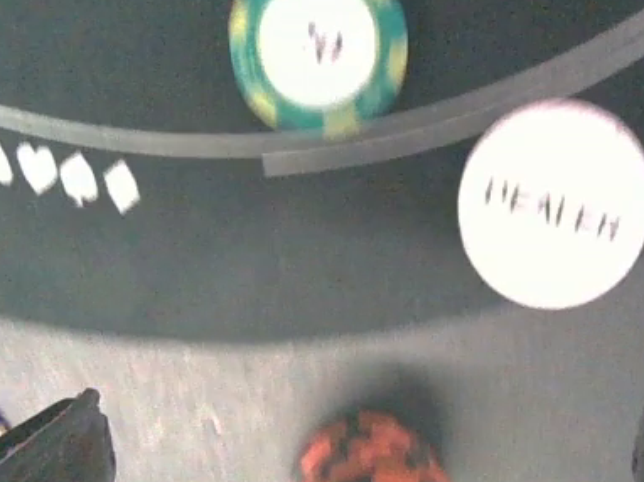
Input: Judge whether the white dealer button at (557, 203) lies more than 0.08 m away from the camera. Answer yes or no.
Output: Yes
